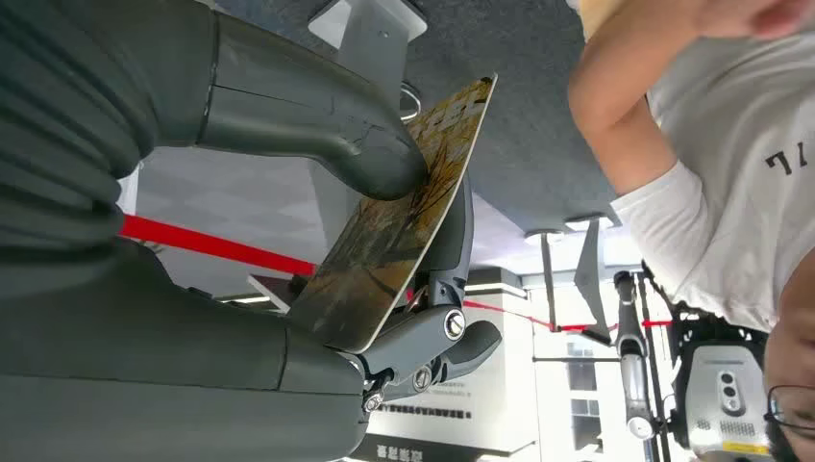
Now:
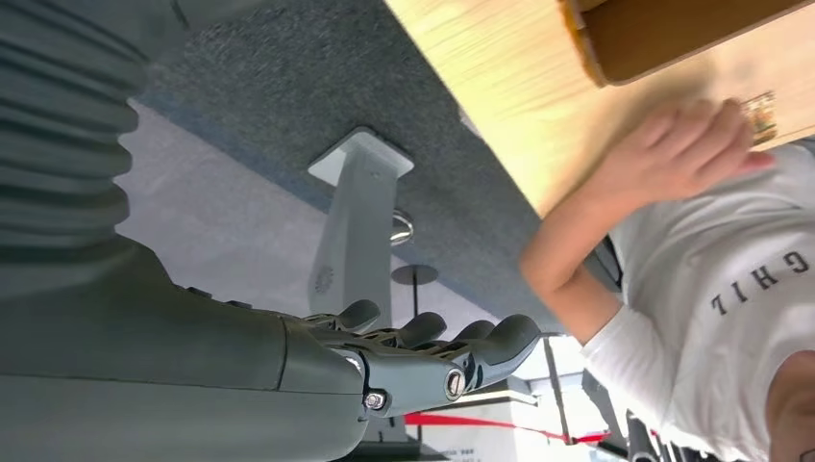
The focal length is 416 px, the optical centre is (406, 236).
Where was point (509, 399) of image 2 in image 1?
[501, 291]
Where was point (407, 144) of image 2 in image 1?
[420, 1]
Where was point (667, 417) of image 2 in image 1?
[691, 276]
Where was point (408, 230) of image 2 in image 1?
[416, 109]
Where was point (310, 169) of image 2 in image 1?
[310, 27]
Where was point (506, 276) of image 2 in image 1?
[514, 167]
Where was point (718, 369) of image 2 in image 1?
[758, 232]
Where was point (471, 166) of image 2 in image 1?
[491, 33]
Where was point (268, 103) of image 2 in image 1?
out of view
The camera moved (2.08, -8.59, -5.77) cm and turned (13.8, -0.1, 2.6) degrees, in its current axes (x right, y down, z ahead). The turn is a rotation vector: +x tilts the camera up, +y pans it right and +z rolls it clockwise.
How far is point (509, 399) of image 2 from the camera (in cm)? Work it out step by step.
Same point in image 1: (501, 291)
Lens distortion: small
Without the rotation = (501, 291) rotated by (-13.8, 0.1, -2.6) degrees = (513, 394)
Disparity in y = 394 - 399 = -5 px, too small to triangulate
Depth by eye ≈ 425.3 cm
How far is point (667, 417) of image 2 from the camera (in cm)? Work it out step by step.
Same point in image 1: (691, 276)
Lens distortion: small
Without the rotation = (691, 276) rotated by (-13.8, 0.1, -2.6) degrees = (710, 368)
Disparity in y = 368 - 417 = -49 px
Pixels from centre = 368 - 236 = 132 px
Depth = (focal length × move down - pixels from centre × move ahead) / disparity = (416 × (-8.59) - 132 × (-5.77)) / (-49) = (-3573.44 - (-761.64)) / (-49) = -2811.8 / (-49) = 57.4 cm
